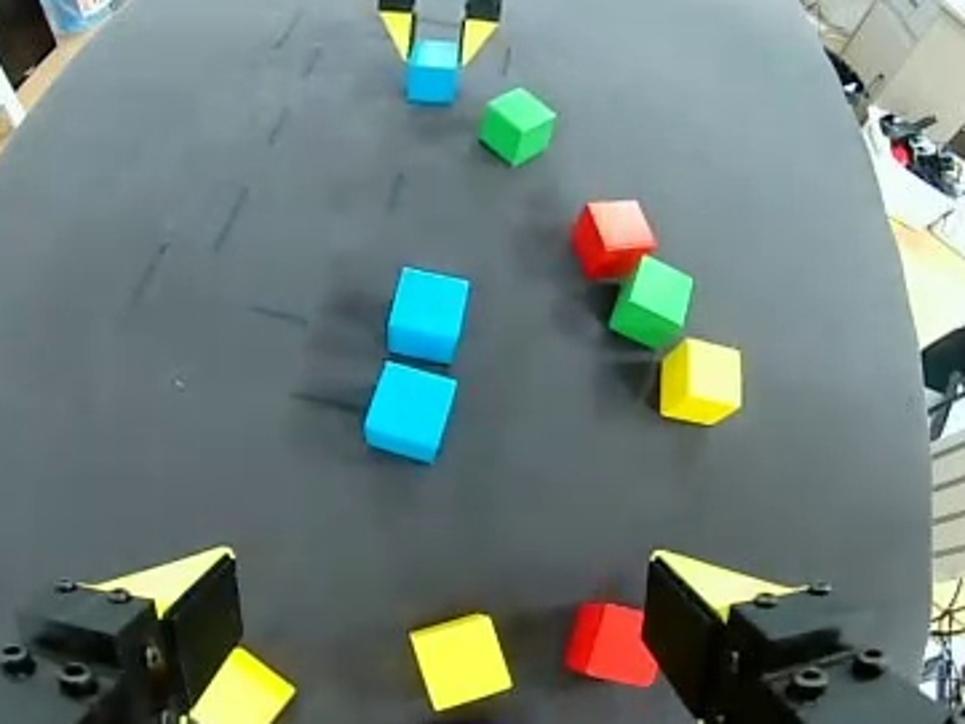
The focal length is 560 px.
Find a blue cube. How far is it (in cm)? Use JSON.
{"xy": [410, 396], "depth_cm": 22.6}
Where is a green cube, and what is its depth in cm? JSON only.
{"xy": [517, 126], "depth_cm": 29.3}
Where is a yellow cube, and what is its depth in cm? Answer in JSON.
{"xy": [458, 655], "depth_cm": 18.6}
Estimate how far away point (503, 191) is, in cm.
31.0
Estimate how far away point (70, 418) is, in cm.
23.4
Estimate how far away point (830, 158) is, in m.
0.37
